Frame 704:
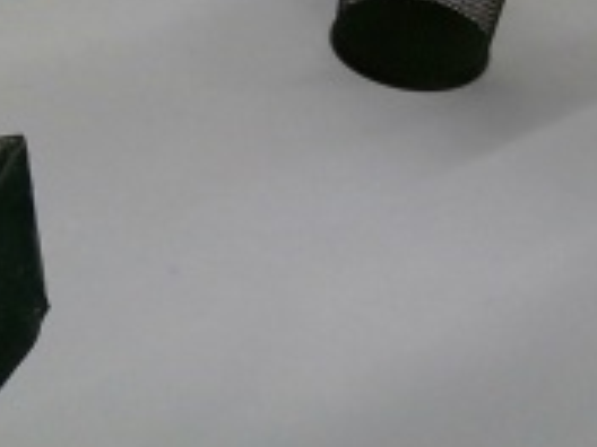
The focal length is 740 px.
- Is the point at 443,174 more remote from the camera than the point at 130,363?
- Yes
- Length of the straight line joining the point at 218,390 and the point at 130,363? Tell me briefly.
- 2.9 cm
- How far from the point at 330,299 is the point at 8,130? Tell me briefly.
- About 15.5 cm.
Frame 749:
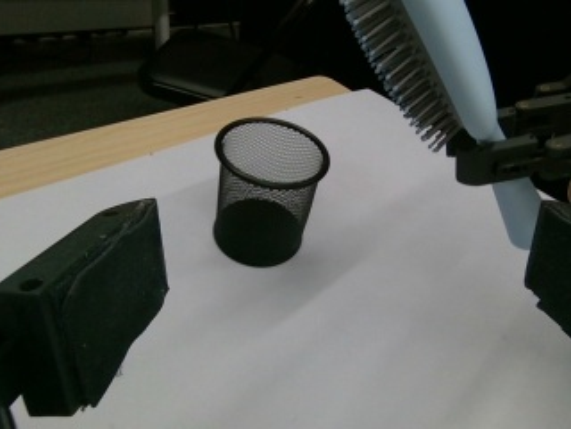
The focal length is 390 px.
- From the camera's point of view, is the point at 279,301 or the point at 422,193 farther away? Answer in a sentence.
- That's the point at 422,193.
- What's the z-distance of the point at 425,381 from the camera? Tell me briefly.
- 28.9 cm, roughly.
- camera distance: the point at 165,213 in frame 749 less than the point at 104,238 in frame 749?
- No
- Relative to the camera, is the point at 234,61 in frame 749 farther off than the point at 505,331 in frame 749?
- Yes
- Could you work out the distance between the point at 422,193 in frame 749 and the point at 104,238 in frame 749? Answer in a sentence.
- It's about 43.8 cm.
